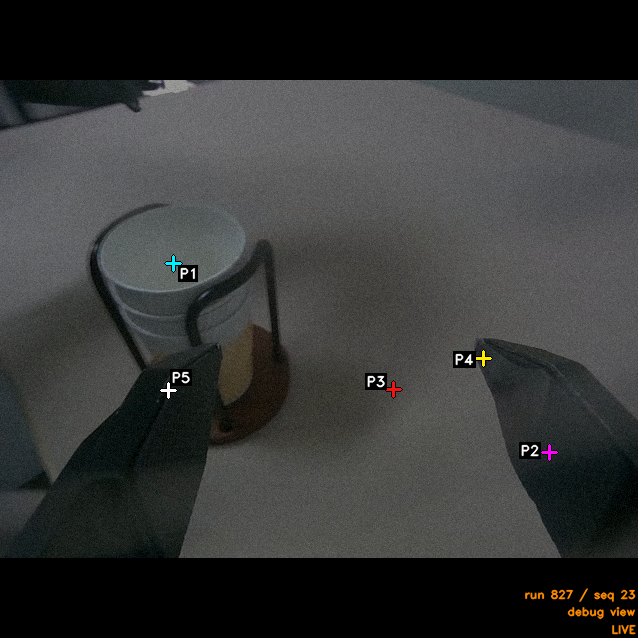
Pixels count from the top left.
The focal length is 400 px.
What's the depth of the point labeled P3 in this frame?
around 30 cm

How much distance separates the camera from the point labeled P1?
around 20 cm

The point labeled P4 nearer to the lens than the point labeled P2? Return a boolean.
false

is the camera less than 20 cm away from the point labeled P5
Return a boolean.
true

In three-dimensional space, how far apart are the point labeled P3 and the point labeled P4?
around 21 cm

